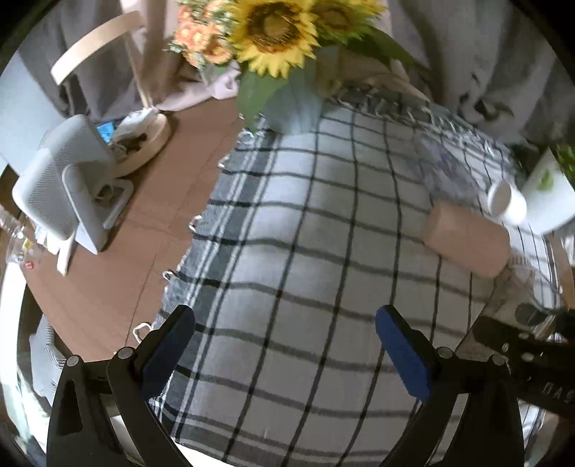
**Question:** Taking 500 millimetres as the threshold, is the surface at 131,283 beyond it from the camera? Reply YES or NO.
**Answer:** NO

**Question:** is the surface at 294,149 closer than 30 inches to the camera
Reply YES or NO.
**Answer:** YES

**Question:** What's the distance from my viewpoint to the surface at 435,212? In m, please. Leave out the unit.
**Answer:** 0.21

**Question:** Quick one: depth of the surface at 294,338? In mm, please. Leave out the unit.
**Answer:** 206

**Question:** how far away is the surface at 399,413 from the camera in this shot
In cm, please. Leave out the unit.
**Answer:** 16

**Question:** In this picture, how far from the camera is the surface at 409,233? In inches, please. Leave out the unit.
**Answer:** 10

